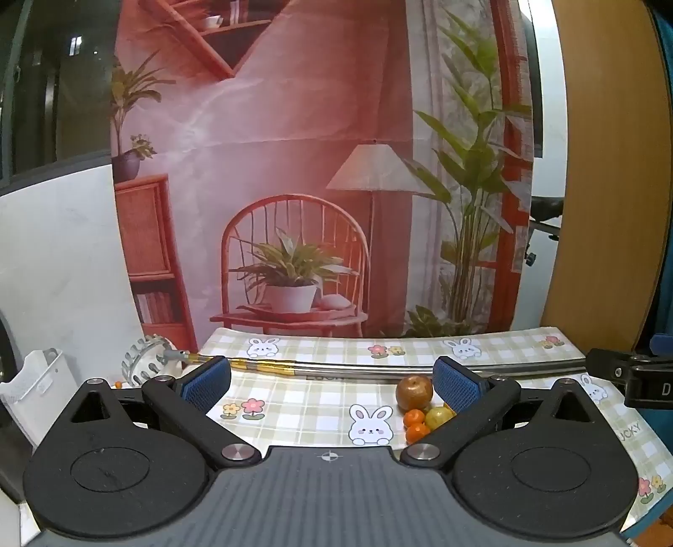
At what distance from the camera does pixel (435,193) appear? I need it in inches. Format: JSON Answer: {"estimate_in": 30.8}
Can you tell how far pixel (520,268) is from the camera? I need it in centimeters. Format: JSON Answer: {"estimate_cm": 85.8}
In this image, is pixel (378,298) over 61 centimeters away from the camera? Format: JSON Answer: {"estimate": true}
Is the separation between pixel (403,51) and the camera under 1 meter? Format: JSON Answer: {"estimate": true}
